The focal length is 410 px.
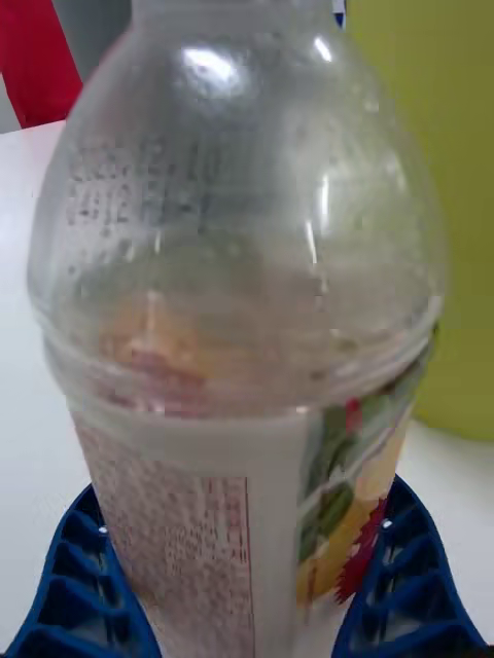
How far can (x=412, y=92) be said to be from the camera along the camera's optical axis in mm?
133

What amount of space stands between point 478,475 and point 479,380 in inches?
1.92

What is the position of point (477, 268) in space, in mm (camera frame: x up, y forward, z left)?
(24, 149, -87)

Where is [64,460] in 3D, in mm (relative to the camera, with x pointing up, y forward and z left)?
(-67, 210, 93)

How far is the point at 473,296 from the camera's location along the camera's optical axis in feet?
0.52

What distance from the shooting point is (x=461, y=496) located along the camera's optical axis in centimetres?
18.5

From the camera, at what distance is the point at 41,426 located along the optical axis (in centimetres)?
22.8

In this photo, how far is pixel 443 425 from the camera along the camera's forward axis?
208mm

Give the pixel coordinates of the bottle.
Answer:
[237, 309]

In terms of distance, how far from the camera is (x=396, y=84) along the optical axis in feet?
0.44

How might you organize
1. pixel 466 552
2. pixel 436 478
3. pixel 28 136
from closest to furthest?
pixel 466 552 < pixel 436 478 < pixel 28 136

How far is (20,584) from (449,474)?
0.643 ft

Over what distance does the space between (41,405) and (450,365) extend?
22.4cm

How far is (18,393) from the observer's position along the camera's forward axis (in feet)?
0.81

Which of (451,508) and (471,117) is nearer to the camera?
(471,117)

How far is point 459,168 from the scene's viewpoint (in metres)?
0.14

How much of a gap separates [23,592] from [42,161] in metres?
0.65

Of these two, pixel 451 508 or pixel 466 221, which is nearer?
pixel 466 221
